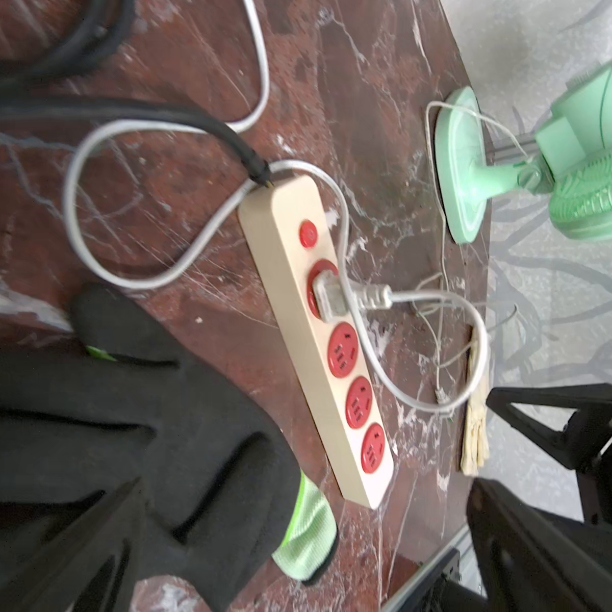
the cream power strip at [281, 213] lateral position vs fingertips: 1.5 cm left.
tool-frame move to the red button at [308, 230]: 0.0 cm right, then 3.2 cm up, then 14.1 cm forward.
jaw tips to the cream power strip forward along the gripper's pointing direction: 13.0 cm.
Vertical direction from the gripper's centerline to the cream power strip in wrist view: Up.
